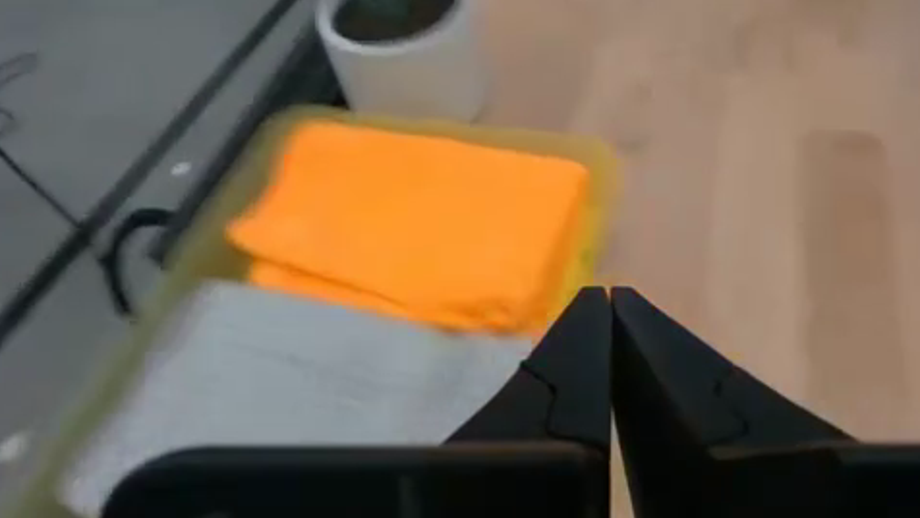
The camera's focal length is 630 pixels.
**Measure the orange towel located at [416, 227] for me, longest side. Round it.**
About 0.15m.

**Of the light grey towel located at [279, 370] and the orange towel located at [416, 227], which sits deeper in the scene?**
The orange towel.

